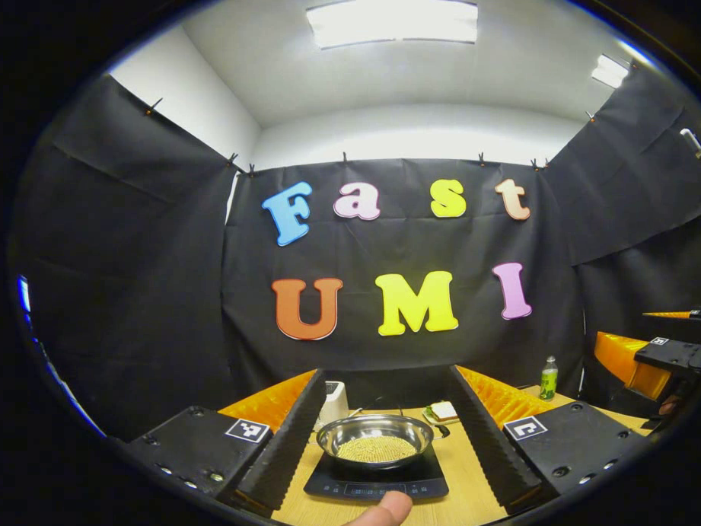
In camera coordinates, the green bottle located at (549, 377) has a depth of 50.0 centimeters.
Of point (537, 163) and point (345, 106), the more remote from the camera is point (345, 106).
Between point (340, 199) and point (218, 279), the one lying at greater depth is point (340, 199).
